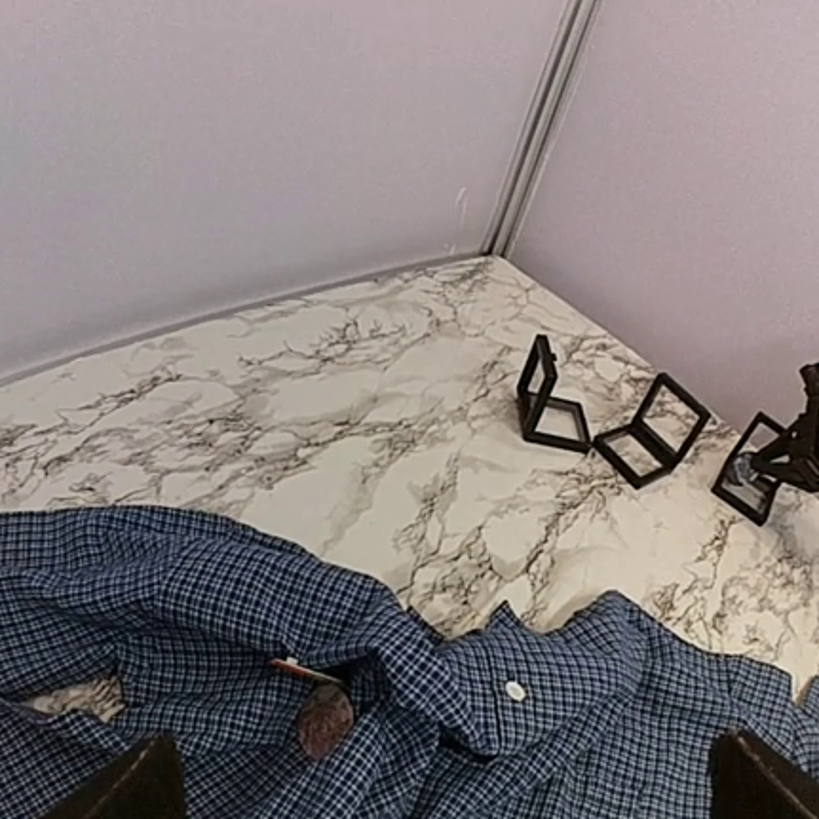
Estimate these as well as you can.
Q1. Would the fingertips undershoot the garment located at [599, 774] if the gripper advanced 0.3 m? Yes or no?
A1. no

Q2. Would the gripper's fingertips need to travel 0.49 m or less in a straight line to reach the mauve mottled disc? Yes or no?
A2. yes

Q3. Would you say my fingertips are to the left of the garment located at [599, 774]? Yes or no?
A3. yes

